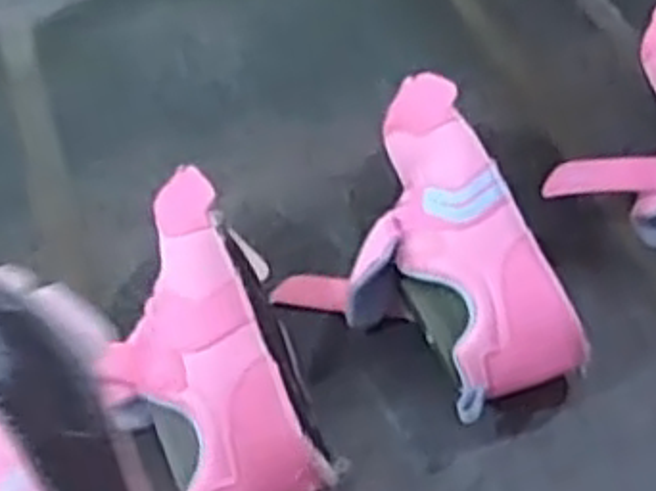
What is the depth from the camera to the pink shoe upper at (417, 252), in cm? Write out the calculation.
Edge pixels: (417, 74), (470, 423)
Actual span across the line of sight ≈ 21.5 cm
Apparent span = √((470 - 417)² + (423 - 74)²) = 353 px
Focal length ≈ 1110 px
Distance from the camera = focal length × actual span / apparent span = 1110 × 21.5 / 353 = 67.6 cm
